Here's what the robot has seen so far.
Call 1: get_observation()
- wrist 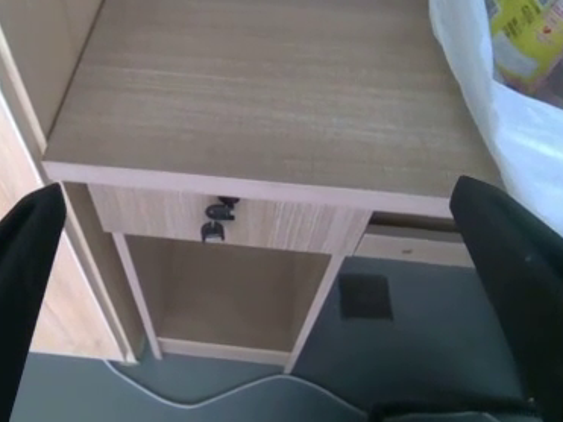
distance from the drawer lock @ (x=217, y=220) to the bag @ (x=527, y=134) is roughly 0.27 metres
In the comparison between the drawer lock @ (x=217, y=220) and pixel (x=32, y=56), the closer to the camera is pixel (x=32, y=56).
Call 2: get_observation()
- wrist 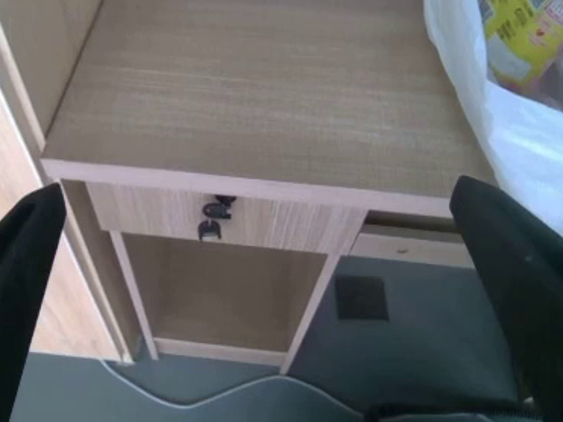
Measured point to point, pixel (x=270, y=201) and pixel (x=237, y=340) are 0.53 metres apart.
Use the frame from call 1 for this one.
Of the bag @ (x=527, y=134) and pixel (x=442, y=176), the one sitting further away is pixel (x=442, y=176).
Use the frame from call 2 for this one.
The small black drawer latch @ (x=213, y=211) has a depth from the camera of 0.48 metres.
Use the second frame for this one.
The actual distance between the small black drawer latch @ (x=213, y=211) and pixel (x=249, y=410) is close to 0.65 metres.
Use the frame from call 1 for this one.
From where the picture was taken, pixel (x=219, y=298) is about 0.99 metres away.
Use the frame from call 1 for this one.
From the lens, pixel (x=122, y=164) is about 0.43 metres away.
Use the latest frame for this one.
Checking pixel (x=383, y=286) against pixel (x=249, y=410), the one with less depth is pixel (x=249, y=410).
